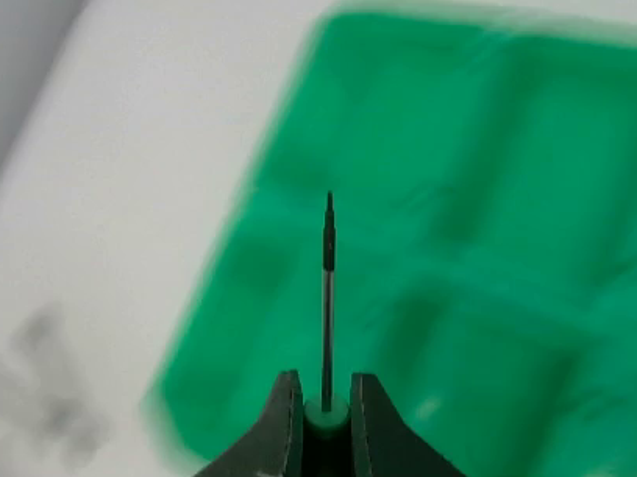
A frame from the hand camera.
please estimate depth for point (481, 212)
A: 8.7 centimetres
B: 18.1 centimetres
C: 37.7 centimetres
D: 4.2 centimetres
C

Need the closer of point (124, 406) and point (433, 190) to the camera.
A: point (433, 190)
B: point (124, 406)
A

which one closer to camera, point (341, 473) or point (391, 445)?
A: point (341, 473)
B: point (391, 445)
B

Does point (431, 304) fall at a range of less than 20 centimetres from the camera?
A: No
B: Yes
A

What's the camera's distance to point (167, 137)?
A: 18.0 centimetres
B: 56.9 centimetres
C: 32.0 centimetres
B

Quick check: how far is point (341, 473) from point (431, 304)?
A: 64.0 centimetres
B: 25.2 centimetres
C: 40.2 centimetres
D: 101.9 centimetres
B

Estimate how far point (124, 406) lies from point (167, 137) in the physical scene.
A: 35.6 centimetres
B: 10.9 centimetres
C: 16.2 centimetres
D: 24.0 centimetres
D

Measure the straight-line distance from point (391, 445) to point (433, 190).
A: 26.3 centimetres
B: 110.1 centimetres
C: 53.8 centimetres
A

